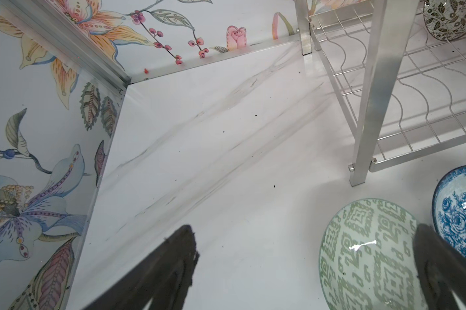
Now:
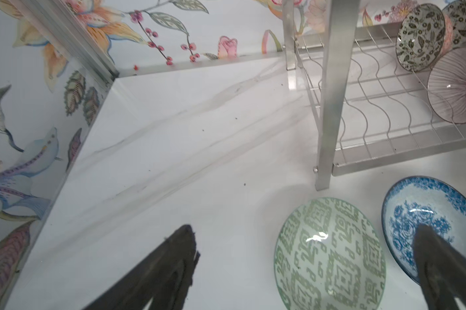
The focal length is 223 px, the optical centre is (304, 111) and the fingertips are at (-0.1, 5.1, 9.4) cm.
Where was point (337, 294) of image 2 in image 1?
[389, 299]
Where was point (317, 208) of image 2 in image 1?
[358, 210]
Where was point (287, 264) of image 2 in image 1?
[332, 273]
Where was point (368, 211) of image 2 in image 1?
[414, 208]
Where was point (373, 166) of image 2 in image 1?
[415, 157]
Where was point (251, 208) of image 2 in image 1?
[285, 211]
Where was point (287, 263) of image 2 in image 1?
[332, 271]
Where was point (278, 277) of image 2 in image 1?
[325, 290]
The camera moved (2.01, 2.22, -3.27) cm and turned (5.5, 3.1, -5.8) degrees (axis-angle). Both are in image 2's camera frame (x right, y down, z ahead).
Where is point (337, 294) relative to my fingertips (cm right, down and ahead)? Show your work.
Same point in image 1: (389, 299)
Lens distortion: small
Without the rotation = (389, 299) rotated by (-5.5, -3.1, 5.8) degrees = (361, 343)
Disparity in y = 343 − 294 = 49 px
Pixels from centre = 343 − 111 = 232 px
Depth = (focal length × move down − pixels from centre × move ahead) / disparity = (223 × 2.22 − 232 × (-3.27)) / 49 = (495.06 − (-758.64)) / 49 = 1253.7 / 49 = 25.6 cm
Right of the camera ≈ 3.8 cm
Down from the camera ≈ 19.7 cm
Offset = (right, down, depth) − fingertips = (3.8, 19.7, 25.6) − (-0.1, 5.1, 9.4) = (3.9, 14.6, 16.2) cm
Would closing now pinch that exact spot? no
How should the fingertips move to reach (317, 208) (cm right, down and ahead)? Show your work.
Same point in image 1: (358, 210)
Lens distortion: small
Without the rotation = (358, 210) rotated by (-5.5, -3.1, 5.8) degrees = (336, 240)
Disparity in y = 240 − 208 = 32 px
Pixels from centre = 240 − 111 = 129 px
Depth = (focal length × move down − pixels from centre × move ahead) / disparity = (223 × 2.22 − 129 × (-3.27)) / 32 = (495.06 − (-421.83)) / 32 = 916.89 / 32 = 28.7 cm
Right of the camera ≈ 1.7 cm
Down from the camera ≈ 11.6 cm
Offset = (right, down, depth) − fingertips = (1.7, 11.6, 28.7) − (-0.1, 5.1, 9.4) = (1.8, 6.5, 19.3) cm
Would closing now pinch that exact spot? no
